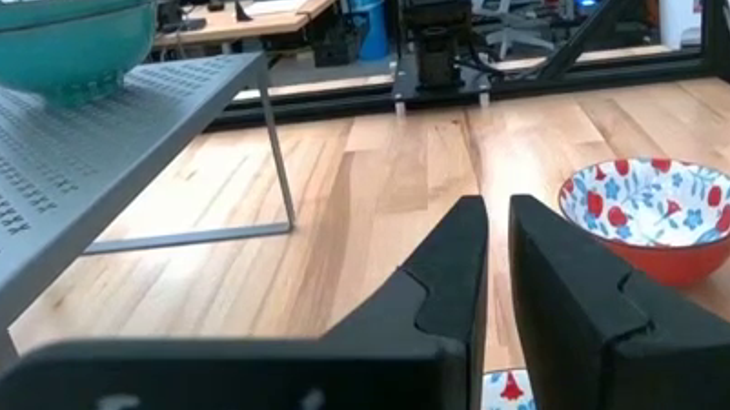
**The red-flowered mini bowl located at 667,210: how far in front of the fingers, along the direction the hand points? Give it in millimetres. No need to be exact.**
282 millimetres

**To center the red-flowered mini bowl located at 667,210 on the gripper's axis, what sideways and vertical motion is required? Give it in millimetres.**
148 millimetres to the right, 148 millimetres down

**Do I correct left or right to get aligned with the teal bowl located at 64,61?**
Left

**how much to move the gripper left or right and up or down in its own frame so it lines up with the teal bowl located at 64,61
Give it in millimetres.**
232 millimetres to the left, 26 millimetres down

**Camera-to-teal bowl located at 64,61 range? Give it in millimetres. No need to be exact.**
338 millimetres

